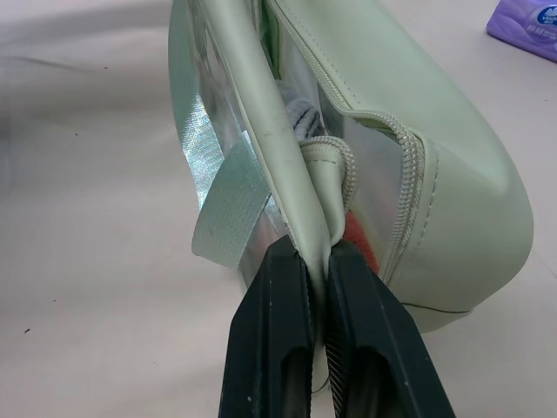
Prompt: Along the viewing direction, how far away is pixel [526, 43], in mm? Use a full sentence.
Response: Pixel [526, 43] has a depth from the camera of 414mm.

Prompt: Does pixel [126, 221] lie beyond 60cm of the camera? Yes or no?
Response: No.

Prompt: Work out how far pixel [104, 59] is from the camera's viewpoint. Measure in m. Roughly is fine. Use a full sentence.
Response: Relative to the camera, pixel [104, 59] sits at a depth of 0.36m.

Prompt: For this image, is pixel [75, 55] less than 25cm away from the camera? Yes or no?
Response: No.

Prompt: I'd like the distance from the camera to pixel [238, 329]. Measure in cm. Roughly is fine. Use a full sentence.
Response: The z-distance from the camera to pixel [238, 329] is 6cm.

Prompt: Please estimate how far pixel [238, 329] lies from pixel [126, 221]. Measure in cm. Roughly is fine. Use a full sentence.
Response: A straight line from pixel [238, 329] to pixel [126, 221] would be 21cm long.

